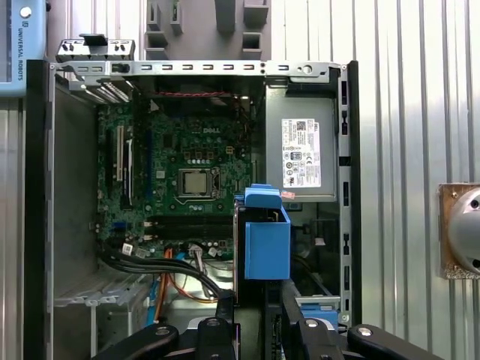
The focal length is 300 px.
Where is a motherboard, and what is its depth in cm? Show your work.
Position in the image: (174, 172)
Edges: (98, 176), (250, 180)
Size in the image = sqrt((250 - 98)**2 + (180 - 176)**2) = 152 px
Real size ~ 24.0 cm
Distance from the camera = focal length * real size / size in the image = 300 * 24.0 / 152 = 47.4 cm
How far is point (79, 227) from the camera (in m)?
0.42
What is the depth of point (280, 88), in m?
0.34
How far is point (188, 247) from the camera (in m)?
0.45
